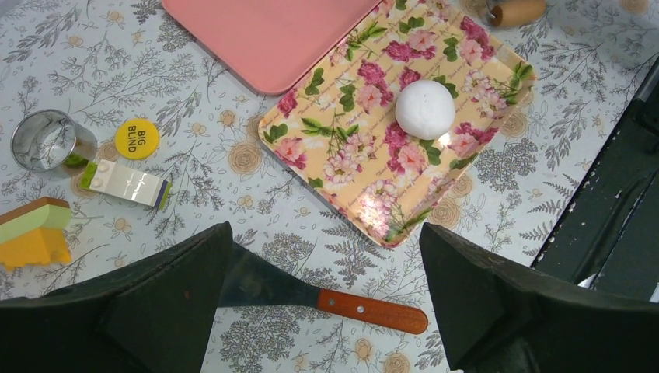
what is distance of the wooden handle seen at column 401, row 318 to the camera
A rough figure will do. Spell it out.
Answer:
Three hundred forty-one millimetres
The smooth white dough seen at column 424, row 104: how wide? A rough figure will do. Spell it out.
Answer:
Sixty-six millimetres
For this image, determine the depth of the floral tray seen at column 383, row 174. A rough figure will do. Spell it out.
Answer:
Three hundred eighty-eight millimetres
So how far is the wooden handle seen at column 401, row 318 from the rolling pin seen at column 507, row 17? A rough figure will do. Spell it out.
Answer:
Three hundred eighty-six millimetres
